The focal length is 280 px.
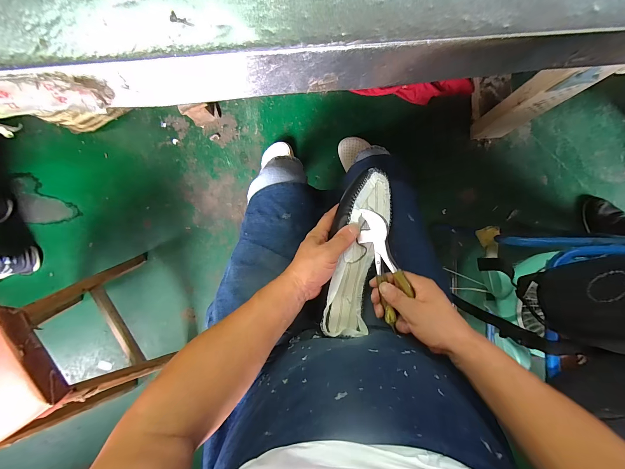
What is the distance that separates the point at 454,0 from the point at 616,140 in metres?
1.07

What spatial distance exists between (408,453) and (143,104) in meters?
0.46

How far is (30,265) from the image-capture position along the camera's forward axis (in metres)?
1.04

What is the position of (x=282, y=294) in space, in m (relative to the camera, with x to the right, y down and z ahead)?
(-0.038, 0.076, 0.350)

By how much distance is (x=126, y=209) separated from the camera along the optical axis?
3.356 ft

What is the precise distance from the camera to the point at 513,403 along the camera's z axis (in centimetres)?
29.5

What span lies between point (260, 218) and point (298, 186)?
0.09 metres

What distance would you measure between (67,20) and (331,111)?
0.76m

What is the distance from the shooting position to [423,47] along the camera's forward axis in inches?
10.96

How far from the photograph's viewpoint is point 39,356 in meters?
0.52

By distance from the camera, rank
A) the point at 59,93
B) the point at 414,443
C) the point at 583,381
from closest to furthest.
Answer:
the point at 414,443 < the point at 59,93 < the point at 583,381

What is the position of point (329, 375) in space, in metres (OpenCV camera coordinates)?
(0.018, 0.151, 0.296)

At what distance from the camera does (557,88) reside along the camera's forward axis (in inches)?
22.95

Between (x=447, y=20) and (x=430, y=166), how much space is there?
0.74 meters

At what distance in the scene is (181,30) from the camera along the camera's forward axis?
0.30 meters

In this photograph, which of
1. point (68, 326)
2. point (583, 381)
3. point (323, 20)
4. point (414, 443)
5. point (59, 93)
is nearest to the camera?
point (414, 443)

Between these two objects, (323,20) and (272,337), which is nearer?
(323,20)

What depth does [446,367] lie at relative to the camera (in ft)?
1.13

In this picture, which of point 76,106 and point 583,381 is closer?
point 76,106

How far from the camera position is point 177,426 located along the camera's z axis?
0.889 ft

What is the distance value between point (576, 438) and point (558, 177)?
94.8cm

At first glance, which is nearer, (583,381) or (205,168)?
(583,381)

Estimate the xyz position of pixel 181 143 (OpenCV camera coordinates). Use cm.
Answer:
(-49.3, -34.2, 103.5)
